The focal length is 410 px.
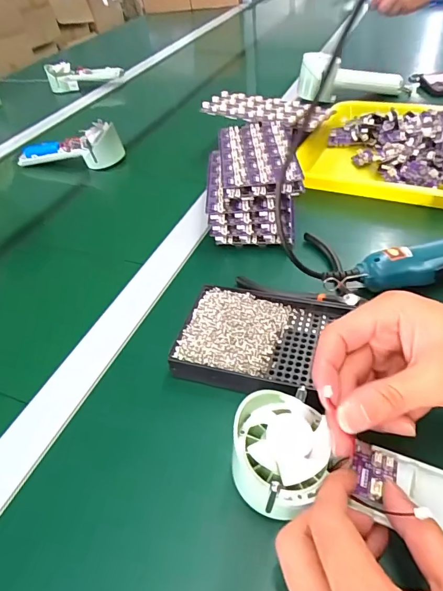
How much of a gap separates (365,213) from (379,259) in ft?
0.504

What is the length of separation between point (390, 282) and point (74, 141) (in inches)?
20.82

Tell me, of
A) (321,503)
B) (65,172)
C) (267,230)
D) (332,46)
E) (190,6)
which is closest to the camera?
(321,503)

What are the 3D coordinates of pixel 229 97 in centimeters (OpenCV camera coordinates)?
(1.2, -29.1, 59.6)

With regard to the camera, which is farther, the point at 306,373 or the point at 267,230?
the point at 267,230

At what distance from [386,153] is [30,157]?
1.752ft

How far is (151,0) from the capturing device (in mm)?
1470

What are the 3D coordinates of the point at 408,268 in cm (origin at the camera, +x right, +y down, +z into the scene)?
(16.2, -2.3, 35.0)

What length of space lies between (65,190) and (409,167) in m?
0.536

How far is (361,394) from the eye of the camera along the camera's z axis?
22.0 centimetres

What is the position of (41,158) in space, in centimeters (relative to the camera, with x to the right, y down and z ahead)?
(-28.6, -21.7, 64.3)

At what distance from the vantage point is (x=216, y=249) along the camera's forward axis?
43.9 cm

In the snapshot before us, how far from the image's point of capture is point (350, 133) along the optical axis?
59.5 centimetres

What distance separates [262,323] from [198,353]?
0.199 ft

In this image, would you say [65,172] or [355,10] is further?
[355,10]

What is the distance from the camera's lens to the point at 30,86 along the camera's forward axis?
1.003 metres

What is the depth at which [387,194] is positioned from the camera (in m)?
0.466

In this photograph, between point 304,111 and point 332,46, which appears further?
point 332,46

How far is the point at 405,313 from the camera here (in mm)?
233

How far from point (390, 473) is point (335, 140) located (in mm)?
485

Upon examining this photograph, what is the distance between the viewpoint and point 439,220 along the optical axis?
459 mm

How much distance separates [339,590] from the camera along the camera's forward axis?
163mm

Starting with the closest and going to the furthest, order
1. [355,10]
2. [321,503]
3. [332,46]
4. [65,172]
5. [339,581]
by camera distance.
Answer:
[339,581], [321,503], [65,172], [355,10], [332,46]
